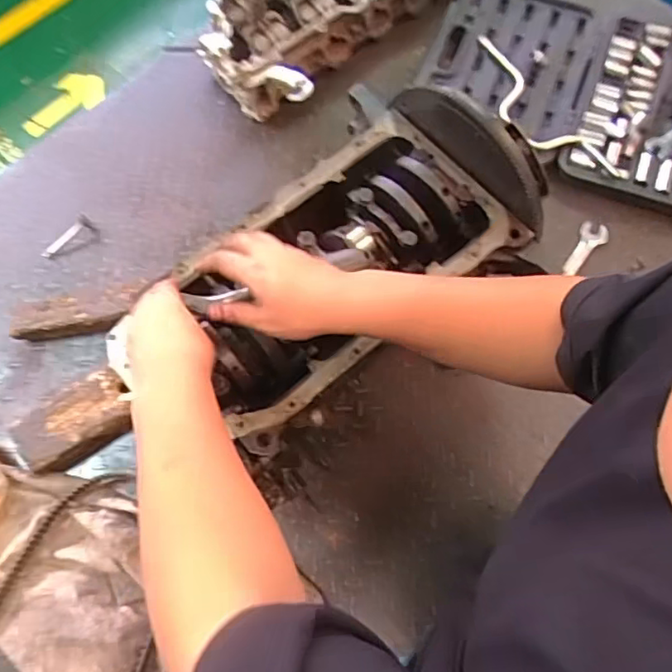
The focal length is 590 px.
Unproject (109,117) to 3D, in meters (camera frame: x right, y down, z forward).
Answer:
(-0.425, -0.409, 1.107)

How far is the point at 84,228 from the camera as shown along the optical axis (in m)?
1.025

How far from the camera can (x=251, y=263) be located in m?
0.543

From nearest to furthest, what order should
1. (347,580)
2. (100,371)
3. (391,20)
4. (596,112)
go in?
(347,580), (100,371), (596,112), (391,20)

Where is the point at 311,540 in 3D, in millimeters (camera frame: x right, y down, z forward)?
(-35, 292, 844)

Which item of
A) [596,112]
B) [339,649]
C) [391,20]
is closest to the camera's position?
[339,649]

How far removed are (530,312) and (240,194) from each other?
68.1 cm

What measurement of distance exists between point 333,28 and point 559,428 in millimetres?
774

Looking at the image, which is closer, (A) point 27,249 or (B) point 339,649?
(B) point 339,649

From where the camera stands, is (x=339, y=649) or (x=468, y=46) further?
(x=468, y=46)

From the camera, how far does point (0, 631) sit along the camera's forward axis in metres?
0.807

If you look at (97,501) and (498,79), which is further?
(498,79)

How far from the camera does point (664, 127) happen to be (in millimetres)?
1004

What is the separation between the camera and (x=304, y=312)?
1.758ft

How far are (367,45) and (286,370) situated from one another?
0.737 meters

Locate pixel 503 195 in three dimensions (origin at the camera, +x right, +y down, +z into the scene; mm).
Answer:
(210, -176, 740)

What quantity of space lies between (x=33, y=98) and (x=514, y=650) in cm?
218.3

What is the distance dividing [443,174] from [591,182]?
391 millimetres

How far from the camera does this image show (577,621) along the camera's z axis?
9.90 inches

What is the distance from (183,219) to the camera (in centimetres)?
103.3

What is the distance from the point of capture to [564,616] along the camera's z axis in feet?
0.865

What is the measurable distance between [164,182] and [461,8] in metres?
0.646

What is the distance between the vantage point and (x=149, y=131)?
3.571ft
